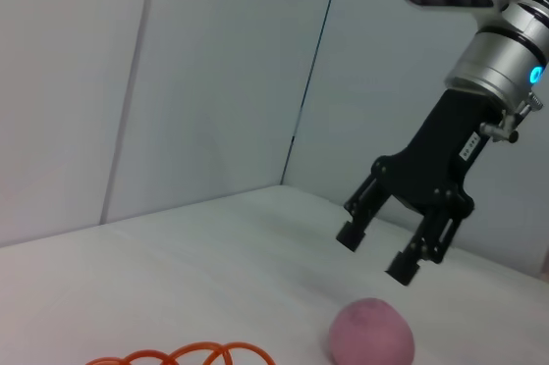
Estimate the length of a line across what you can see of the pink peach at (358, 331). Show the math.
Real size ≈ 6.0 cm
Endpoints: (329, 331), (411, 331)
Size in pixels = 411 - 329 = 82 px
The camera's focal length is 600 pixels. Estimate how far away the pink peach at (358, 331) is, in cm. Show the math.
Depth = focal length · real size / size in pixels = 600 · 6.0 / 82 = 43.9 cm
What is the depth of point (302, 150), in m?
0.952
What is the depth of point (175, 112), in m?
0.658
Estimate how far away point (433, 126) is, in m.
0.455
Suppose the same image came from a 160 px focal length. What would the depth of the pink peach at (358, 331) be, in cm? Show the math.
Depth = focal length · real size / size in pixels = 160 · 6.0 / 82 = 11.7 cm
